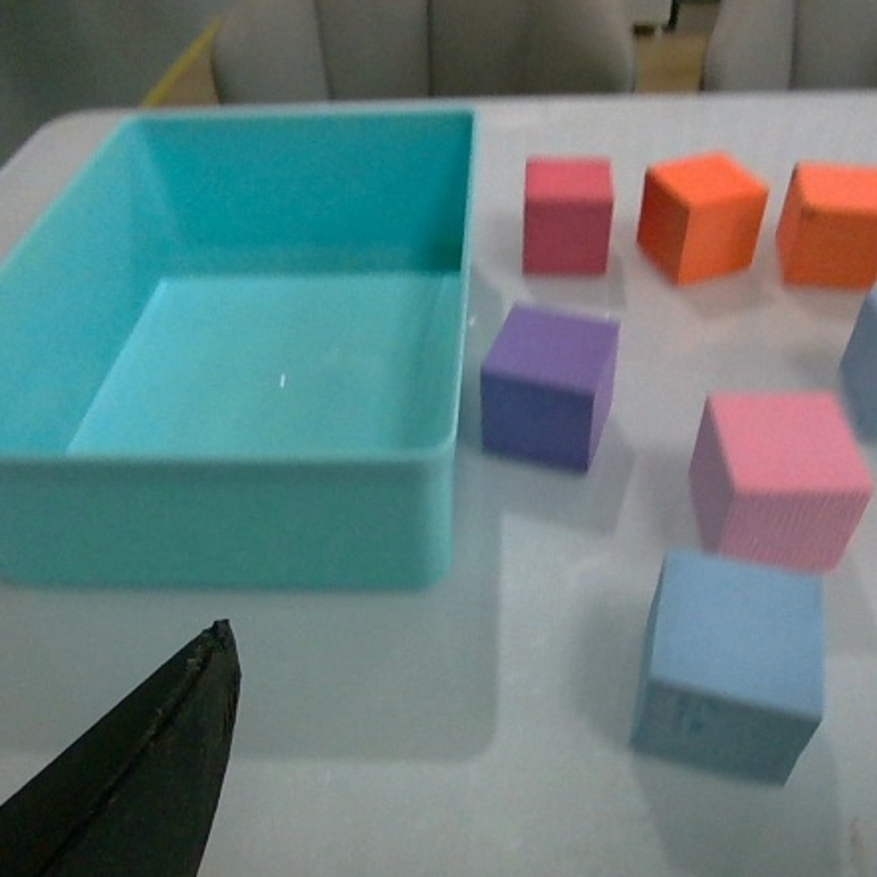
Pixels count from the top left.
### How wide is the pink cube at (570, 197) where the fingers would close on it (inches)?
Looks like 2.2 inches.

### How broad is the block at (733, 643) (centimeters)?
Roughly 6.0 centimeters.

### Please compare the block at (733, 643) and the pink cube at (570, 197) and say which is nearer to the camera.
The block is closer.

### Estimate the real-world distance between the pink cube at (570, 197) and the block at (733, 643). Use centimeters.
I'd say 32.9 centimeters.

